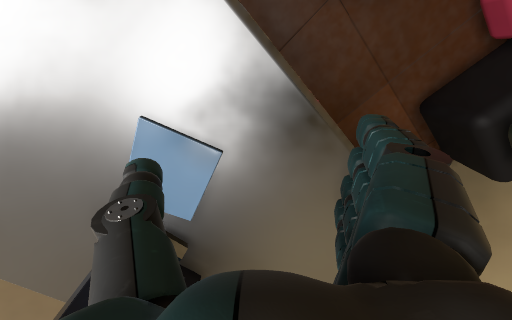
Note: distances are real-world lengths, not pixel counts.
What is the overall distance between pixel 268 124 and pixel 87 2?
217 millimetres

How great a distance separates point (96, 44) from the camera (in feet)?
0.665

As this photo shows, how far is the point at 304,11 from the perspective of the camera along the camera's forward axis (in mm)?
768

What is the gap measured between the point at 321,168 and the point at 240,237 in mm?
188

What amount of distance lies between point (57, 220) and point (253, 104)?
0.381 m

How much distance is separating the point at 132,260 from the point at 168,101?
196 mm

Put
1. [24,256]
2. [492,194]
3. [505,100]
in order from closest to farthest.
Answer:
[24,256] < [505,100] < [492,194]

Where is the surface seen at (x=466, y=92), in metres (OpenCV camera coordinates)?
(0.841, -0.270, 0.769)

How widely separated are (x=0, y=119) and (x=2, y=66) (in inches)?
2.82

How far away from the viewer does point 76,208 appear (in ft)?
1.017

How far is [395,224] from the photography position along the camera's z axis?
0.051 m

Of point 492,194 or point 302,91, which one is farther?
point 492,194

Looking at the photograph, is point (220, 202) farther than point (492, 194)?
No

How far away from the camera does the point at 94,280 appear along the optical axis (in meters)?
0.078

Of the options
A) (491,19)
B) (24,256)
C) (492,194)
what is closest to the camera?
(24,256)

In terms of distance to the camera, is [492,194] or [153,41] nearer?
[153,41]

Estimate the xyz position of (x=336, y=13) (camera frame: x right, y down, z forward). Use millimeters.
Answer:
(323, -588, 772)

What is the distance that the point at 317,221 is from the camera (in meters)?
0.326

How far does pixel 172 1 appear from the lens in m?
0.186

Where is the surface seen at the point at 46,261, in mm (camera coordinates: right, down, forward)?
(-407, 197, 374)

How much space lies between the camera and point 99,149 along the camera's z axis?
0.261 metres

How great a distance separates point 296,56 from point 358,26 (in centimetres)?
26.8

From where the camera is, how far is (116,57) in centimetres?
20.8
